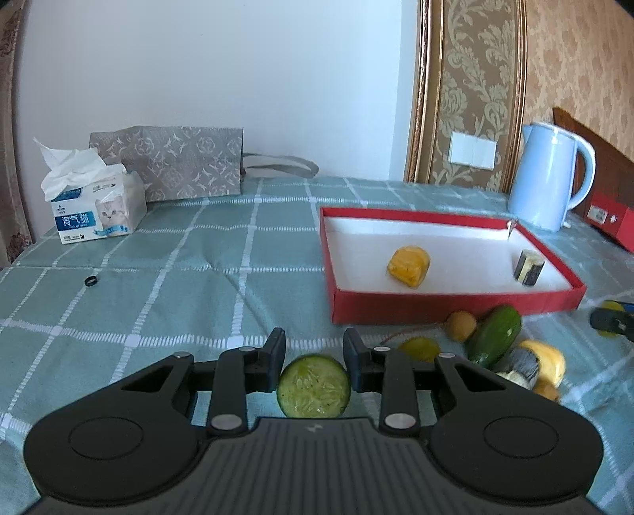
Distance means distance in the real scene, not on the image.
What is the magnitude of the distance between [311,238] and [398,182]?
395 millimetres

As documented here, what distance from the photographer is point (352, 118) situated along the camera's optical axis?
74.1 cm

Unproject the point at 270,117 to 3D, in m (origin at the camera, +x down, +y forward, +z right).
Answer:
(-0.388, 0.713, -0.117)

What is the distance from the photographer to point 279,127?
72.9 centimetres

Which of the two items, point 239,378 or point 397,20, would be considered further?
point 397,20

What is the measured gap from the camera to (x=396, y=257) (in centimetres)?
29.9

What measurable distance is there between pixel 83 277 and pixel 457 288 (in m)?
0.417

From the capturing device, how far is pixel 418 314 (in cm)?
23.6

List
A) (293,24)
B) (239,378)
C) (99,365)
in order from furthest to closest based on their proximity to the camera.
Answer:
1. (293,24)
2. (99,365)
3. (239,378)

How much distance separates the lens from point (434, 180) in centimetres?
76.6

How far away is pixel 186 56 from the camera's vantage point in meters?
0.586

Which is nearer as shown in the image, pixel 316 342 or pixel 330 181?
pixel 316 342

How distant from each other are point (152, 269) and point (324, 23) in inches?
29.21

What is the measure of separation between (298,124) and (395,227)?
1.612 feet

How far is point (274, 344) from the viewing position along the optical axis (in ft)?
0.386

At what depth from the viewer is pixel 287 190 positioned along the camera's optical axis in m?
0.541

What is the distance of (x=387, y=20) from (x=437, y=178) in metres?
0.489

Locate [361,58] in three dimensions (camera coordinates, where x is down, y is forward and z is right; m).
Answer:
(-0.559, 0.658, 0.128)

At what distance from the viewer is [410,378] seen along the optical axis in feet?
0.260

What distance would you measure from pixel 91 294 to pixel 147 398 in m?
0.258

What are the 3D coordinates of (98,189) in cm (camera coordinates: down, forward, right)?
(-10.3, 31.7, -29.4)

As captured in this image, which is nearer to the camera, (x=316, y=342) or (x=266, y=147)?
(x=316, y=342)

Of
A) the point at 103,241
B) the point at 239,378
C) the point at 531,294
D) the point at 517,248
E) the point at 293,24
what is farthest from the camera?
the point at 293,24
